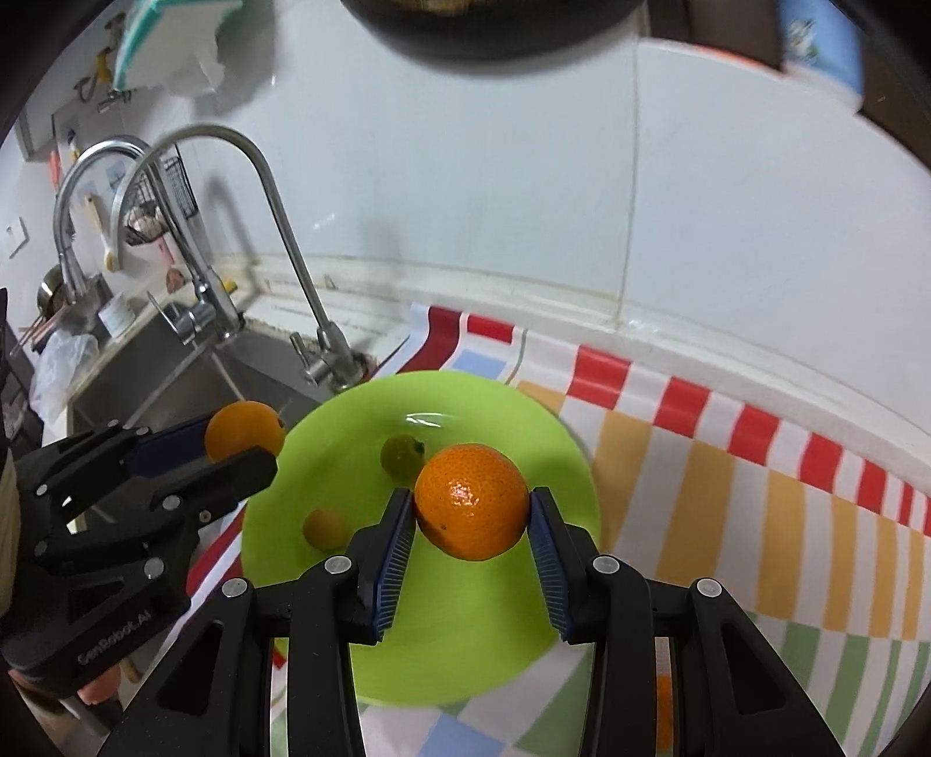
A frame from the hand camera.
### Quick one: is the dimpled orange under 2 centimetres wide?
No

### How much distance separates the camera from the striped cloth (cm)? Leave out the unit.
19.6

### Give me the direct distance from the striped cloth @ <756, 466> to the small yellow fruit @ <326, 527>. Measure in cm. Leave out the unit.
29.1

### what's the real distance the dimpled orange @ <471, 500> to the green fruit @ <401, 455>
Measure in cm. Leave out the unit.
11.5

